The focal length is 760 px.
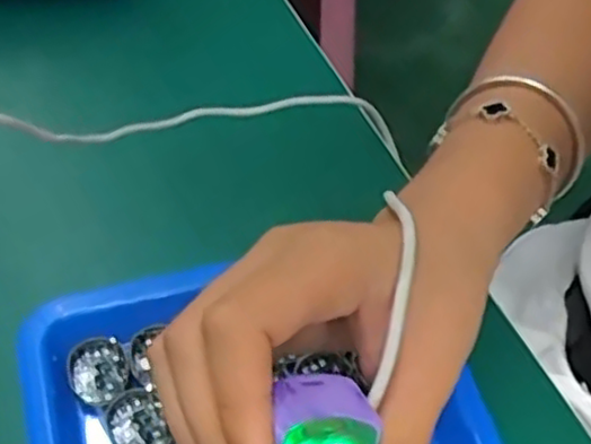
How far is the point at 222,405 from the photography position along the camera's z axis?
18.4cm

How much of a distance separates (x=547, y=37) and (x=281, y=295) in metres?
0.210

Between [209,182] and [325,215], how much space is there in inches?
2.95

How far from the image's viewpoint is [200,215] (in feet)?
1.421

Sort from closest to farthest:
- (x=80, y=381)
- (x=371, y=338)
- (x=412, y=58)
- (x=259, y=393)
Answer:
(x=259, y=393) → (x=371, y=338) → (x=80, y=381) → (x=412, y=58)

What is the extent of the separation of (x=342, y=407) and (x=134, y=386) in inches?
5.72

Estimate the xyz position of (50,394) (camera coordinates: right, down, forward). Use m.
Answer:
(-0.102, 0.072, 0.304)

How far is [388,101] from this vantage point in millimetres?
1501

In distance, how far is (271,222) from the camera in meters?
0.449

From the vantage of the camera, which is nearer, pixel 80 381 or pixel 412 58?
pixel 80 381

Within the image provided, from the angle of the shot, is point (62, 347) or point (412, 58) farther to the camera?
point (412, 58)

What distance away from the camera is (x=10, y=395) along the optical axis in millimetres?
346

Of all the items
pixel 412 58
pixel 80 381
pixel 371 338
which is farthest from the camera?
pixel 412 58

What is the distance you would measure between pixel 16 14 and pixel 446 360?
347 millimetres

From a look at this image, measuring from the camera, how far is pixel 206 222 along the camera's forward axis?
435 mm

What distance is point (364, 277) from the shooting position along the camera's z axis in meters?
0.206

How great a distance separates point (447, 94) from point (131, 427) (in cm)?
134.7

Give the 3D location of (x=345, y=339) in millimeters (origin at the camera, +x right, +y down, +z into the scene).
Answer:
(14, 34, 218)

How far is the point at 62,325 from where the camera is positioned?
0.306 m

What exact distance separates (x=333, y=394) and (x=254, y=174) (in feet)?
0.847

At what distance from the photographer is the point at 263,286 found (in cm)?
19.0

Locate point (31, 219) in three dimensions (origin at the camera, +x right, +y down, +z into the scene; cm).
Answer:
(-14.3, -0.1, 40.3)

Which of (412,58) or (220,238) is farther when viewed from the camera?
(412,58)
